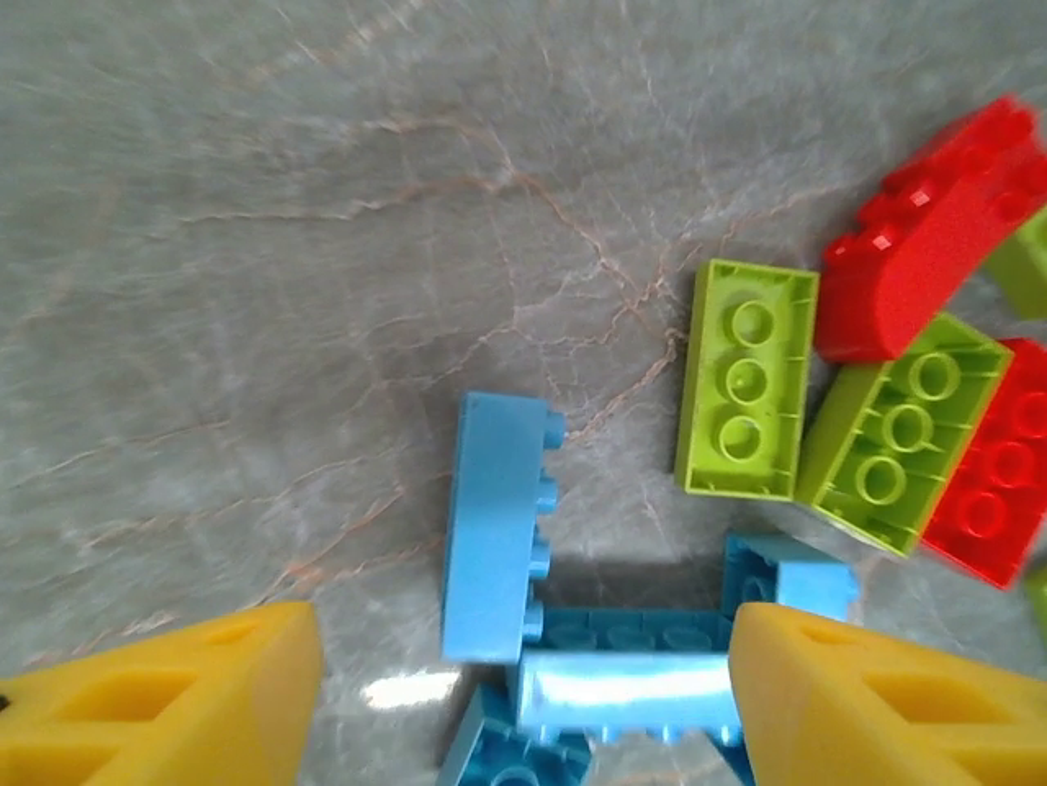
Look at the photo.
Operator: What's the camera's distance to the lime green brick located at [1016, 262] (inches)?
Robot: Around 7.3 in.
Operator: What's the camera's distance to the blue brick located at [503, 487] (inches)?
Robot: Around 6.0 in.
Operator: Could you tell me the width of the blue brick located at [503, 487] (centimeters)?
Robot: Best guess: 2.1 cm.
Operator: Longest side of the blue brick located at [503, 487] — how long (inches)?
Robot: Approximately 2.5 in.
